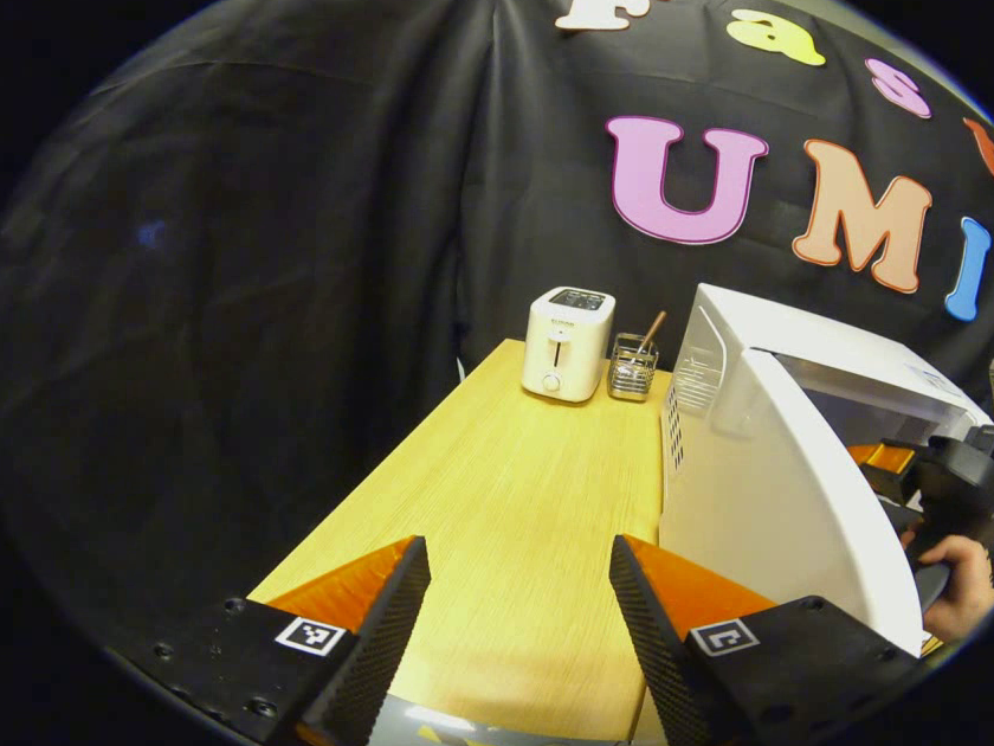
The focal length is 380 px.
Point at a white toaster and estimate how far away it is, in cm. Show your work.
Location: (567, 343)
Edge pixels: (525, 338), (605, 351)
Size in the image = sqrt((605 - 525)^2 + (351 - 338)^2) = 81 px
True size ≈ 12.3 cm
Distance from the camera = focal length * true size / size in the image = 380 * 12.3 / 81 = 57.7 cm
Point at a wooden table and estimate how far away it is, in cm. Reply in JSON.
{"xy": [502, 513], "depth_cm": 37.5}
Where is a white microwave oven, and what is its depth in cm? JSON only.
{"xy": [773, 442], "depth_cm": 18.4}
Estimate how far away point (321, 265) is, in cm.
46.4
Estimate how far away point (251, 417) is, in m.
0.404
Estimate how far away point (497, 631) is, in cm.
24.3
